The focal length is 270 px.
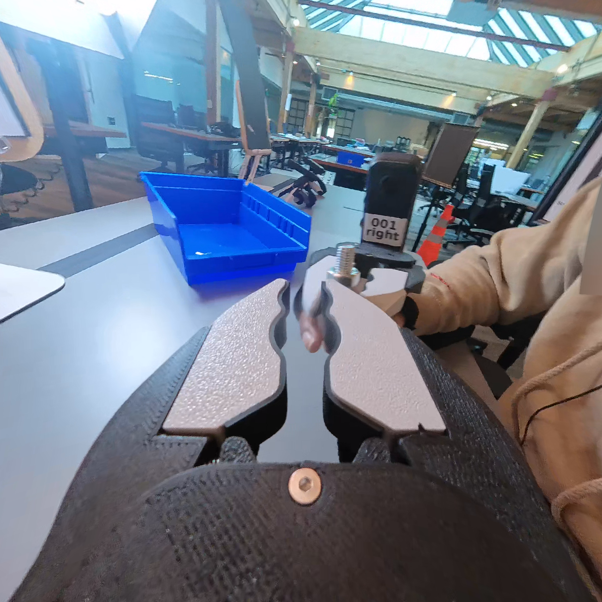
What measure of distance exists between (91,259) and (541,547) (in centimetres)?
53.2

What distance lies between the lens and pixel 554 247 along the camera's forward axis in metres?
0.32

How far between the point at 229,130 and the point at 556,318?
4311 millimetres

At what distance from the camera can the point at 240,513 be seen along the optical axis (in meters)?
0.05

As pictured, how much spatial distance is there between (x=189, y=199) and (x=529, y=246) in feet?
1.99

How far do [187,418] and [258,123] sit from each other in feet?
4.35

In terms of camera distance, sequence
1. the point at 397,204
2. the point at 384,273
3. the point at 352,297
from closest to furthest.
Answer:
the point at 352,297
the point at 384,273
the point at 397,204

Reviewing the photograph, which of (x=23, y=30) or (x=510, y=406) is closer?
(x=510, y=406)

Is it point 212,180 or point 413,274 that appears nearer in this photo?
point 413,274

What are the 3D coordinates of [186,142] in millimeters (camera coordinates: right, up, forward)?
(-1397, 1959, 3344)

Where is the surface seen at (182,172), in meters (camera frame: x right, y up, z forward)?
(-1.474, 1.605, 3.398)

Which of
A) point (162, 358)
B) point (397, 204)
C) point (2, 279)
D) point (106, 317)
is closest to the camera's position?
point (397, 204)

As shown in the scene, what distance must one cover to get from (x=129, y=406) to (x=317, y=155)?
361.3 centimetres

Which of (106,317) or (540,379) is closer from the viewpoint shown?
(540,379)

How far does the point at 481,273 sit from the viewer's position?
37.6 centimetres

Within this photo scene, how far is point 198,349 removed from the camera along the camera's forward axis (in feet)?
0.28

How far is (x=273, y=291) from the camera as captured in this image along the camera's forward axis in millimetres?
116

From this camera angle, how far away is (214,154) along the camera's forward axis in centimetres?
407.6

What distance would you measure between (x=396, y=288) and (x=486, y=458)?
0.13 m

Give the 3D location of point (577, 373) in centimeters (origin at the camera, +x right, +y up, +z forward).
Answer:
(24.1, -6.3, 23.1)

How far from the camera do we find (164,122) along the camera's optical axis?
3.34 meters

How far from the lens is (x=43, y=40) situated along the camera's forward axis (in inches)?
18.99

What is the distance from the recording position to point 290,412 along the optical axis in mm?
252
